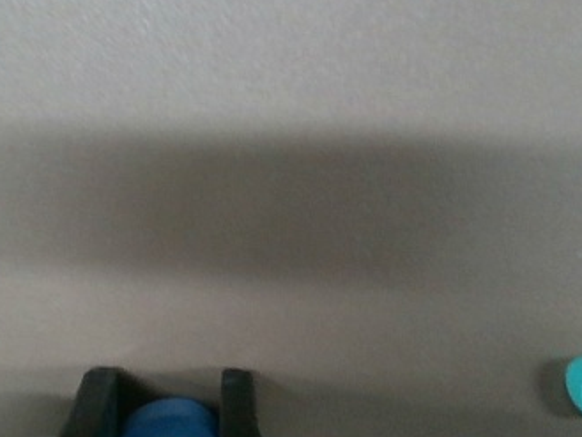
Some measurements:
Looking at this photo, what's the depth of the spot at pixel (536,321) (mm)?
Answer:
The spot at pixel (536,321) sits about 163 mm away.
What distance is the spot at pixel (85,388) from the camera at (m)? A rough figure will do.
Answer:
I'd say 0.15 m.
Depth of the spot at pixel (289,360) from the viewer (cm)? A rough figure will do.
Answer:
About 16 cm from the camera.
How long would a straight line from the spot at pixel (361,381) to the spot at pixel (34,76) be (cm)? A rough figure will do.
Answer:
Roughly 10 cm in a straight line.
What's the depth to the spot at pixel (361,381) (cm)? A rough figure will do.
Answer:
16 cm or so.
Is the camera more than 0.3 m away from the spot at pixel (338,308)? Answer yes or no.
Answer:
no
